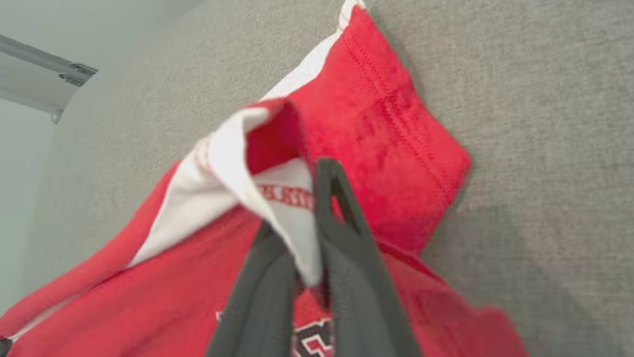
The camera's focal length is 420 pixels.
how far is it the surface at (109, 120) to the surface at (529, 19)
=> 16.8 in
is the camera less than 7 in away from the surface at (142, 117)
True or false?
=> false
Which is more close to camera, the surface at (563, 249) or the surface at (109, 120)?
=> the surface at (563, 249)
